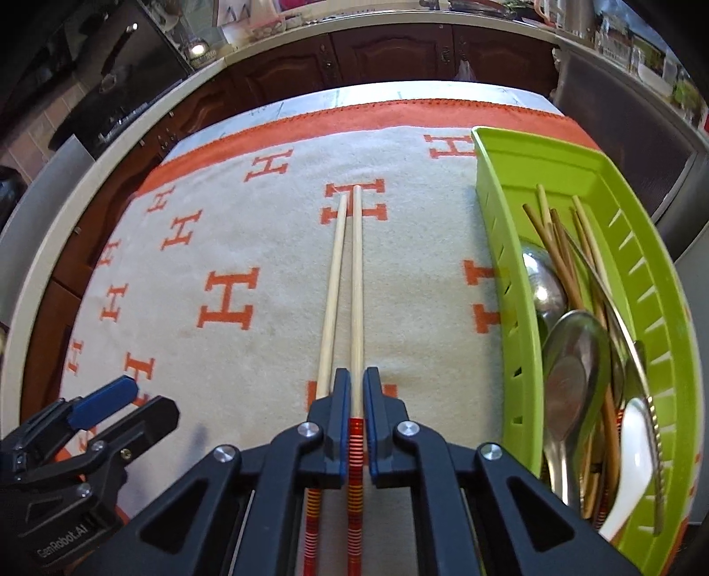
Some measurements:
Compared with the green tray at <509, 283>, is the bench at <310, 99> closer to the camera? No.
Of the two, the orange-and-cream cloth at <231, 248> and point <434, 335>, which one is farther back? The orange-and-cream cloth at <231, 248>.
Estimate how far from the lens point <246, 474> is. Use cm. Approximately 6.3cm.
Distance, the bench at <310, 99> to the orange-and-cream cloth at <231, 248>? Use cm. About 28.9cm, straight-line.
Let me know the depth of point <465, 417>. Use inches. It's roughly 4.4in from the lens.
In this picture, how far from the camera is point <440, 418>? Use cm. It's 11.3cm away.
